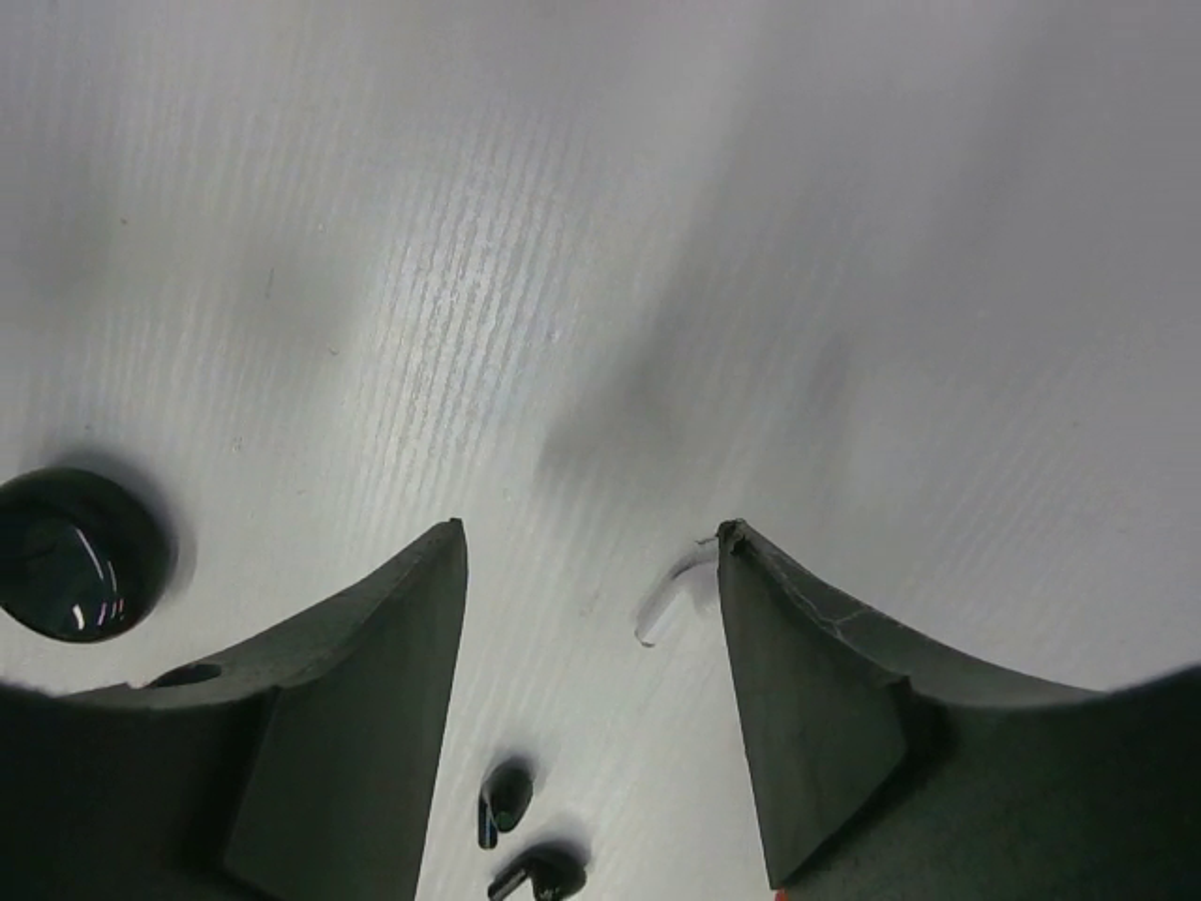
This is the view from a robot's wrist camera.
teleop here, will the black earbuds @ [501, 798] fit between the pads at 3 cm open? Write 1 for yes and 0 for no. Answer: 1
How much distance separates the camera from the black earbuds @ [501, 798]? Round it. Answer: Maybe 20 cm.
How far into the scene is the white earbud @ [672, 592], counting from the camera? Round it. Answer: It's roughly 18 cm from the lens.
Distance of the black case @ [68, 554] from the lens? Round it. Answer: Somewhere near 19 cm.
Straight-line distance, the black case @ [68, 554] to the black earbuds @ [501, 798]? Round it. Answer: Around 13 cm, point to point.
